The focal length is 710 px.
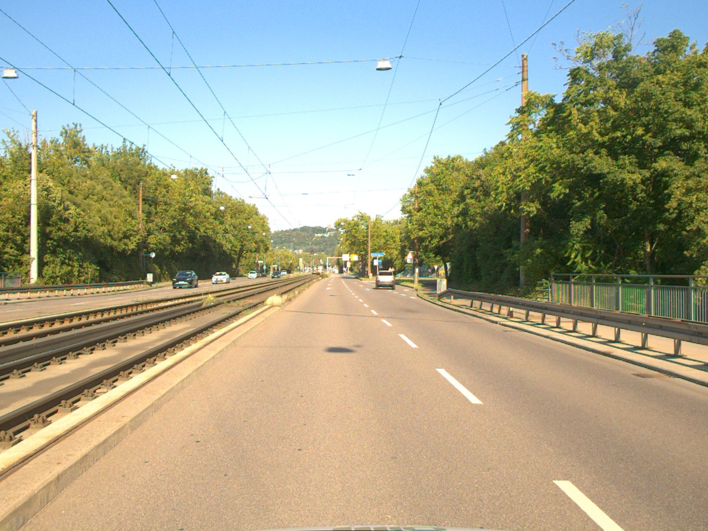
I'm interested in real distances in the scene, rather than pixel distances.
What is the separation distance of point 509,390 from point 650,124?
19.7 meters

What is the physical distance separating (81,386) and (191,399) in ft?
4.04

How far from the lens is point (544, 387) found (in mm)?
9616

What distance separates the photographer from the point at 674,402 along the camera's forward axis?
8.69m

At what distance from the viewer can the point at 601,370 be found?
11.3 m

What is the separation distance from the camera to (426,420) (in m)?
7.29

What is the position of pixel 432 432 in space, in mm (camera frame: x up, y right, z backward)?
(-1509, 742, -6767)

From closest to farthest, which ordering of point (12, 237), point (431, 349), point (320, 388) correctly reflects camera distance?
point (320, 388) < point (431, 349) < point (12, 237)

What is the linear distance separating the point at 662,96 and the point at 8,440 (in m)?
24.4

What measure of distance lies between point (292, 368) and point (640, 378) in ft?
16.9

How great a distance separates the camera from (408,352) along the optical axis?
43.8 feet

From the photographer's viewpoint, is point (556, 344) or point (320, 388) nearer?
point (320, 388)

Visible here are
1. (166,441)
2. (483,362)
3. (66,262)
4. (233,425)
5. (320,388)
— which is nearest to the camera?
(166,441)

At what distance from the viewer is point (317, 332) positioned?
1716cm

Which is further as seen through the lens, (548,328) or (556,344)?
(548,328)

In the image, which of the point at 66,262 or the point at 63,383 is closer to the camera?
the point at 63,383

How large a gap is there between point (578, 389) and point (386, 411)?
305 cm

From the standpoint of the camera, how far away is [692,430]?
278 inches

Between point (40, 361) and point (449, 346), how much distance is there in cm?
768

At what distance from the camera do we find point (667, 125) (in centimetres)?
2525

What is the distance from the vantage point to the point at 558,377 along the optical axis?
1046 cm

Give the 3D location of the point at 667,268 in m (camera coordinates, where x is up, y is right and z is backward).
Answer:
(-0.10, 12.68, -28.90)

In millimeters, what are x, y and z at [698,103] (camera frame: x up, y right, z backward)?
(5761, 12844, -26673)
